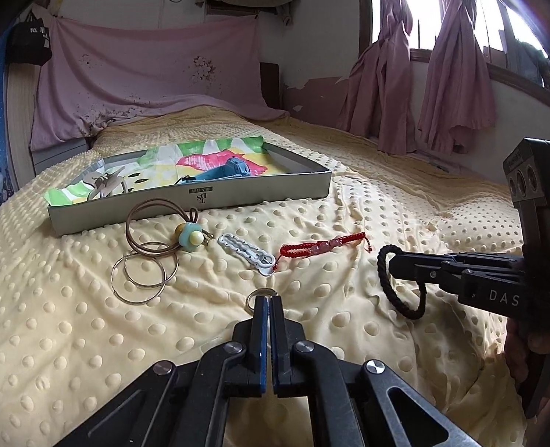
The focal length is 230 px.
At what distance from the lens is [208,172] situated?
264mm

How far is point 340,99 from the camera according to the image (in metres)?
1.232

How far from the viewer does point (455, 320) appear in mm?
126

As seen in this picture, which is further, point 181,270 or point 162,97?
point 162,97

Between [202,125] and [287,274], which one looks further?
[202,125]

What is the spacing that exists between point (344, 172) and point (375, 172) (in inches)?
13.18

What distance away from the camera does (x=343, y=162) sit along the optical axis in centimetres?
72.1

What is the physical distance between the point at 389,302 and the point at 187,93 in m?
1.758

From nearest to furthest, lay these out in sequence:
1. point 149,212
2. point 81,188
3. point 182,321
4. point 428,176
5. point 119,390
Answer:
point 119,390 → point 182,321 → point 149,212 → point 81,188 → point 428,176

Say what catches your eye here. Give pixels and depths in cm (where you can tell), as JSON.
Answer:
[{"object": "beige claw-style hair clip", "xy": [106, 183], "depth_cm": 18.8}, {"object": "pale yellow dotted blanket", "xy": [87, 338], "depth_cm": 9.3}, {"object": "shallow grey cardboard box", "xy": [197, 206], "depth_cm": 22.5}, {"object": "small silver ring", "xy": [260, 292]}, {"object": "white scalloped plastic hair clip", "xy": [245, 251], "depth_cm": 17.5}, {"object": "pale green flower pendant", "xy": [190, 239], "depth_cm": 17.2}]

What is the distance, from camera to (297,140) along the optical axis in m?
1.006

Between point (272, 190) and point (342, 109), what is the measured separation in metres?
1.177

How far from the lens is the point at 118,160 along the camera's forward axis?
0.358 metres

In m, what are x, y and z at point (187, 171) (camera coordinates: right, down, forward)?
(-0.145, -0.089, 0.355)

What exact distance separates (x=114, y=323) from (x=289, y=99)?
1.985 meters

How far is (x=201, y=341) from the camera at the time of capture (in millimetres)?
109

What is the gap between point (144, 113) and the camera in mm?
1074

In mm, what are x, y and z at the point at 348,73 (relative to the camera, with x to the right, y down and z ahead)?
(450, -923, 1109)
